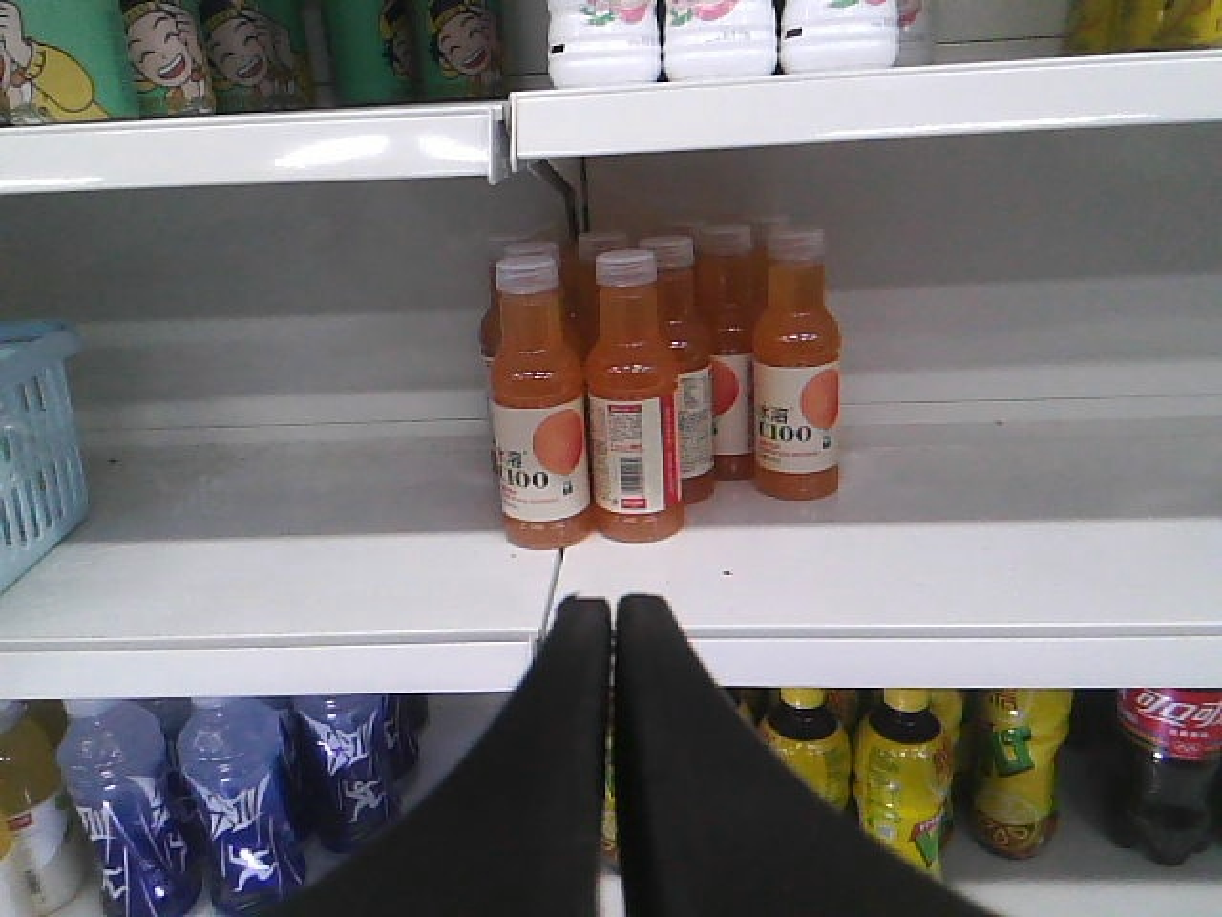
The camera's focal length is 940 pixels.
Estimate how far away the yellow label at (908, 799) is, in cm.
61.0
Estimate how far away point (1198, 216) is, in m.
0.773
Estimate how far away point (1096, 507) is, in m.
0.668
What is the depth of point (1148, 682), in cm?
52.3
